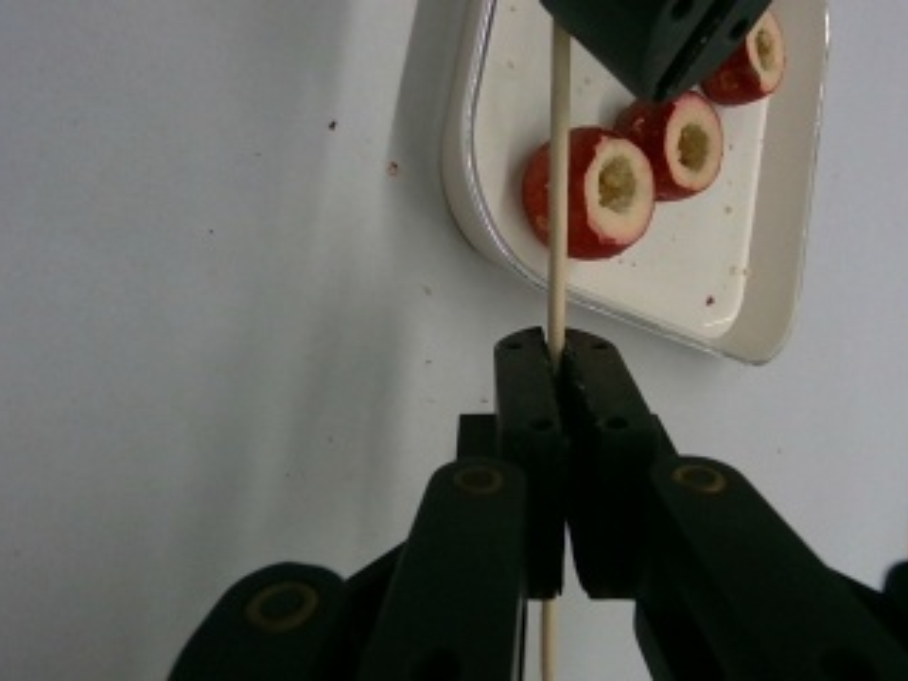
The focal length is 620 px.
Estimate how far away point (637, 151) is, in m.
0.144
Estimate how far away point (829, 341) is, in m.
0.282
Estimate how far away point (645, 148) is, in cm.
15.7
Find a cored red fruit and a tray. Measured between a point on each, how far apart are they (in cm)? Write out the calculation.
Cored red fruit: at (747, 78), depth ≈ 18.6 cm
Tray: at (702, 285), depth ≈ 20.3 cm
Offset across the image ≈ 6.2 cm
Depth offset = 20.3 - 18.6 = 1.7 cm
Straight-line distance = √(offset across the image² + depth offset²) = √(6.2² + 1.7²) = 6.4 cm
